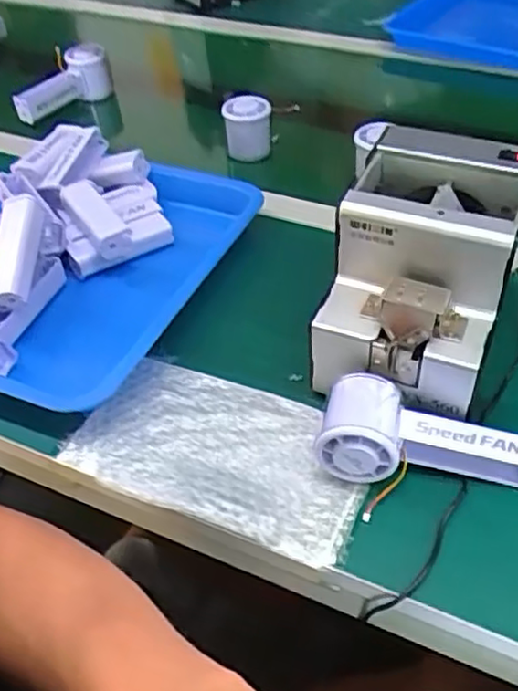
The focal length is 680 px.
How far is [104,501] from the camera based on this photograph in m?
0.530

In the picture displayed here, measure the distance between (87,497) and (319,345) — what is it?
22.5 cm

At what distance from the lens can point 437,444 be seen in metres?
0.461

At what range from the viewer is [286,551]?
44.6 cm

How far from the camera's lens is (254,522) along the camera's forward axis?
454mm

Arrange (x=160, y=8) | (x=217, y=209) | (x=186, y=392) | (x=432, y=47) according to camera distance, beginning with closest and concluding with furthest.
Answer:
(x=186, y=392)
(x=217, y=209)
(x=432, y=47)
(x=160, y=8)

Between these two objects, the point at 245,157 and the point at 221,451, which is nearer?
the point at 221,451

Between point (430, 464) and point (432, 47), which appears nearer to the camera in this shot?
point (430, 464)

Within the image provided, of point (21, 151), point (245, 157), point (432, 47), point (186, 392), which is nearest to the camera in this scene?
point (186, 392)

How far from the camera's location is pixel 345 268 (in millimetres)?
501

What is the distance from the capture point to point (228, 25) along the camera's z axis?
1.391 meters

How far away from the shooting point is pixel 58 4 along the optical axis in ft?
5.843

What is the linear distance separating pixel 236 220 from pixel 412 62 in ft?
1.709

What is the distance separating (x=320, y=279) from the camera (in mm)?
622

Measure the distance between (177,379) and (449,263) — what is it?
23.7cm

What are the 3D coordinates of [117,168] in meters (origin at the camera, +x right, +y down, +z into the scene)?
(-0.155, -0.194, 0.751)

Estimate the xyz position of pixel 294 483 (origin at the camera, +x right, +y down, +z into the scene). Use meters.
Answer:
(0.026, 0.098, 0.481)

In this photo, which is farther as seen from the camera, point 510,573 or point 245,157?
point 245,157

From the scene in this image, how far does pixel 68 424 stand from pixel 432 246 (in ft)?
1.014

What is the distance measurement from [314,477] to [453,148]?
10.43 inches

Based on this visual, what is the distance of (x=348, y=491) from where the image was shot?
47.1 centimetres

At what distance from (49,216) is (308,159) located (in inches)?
15.53

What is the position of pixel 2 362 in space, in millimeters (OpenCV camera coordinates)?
(-215, 15, 576)
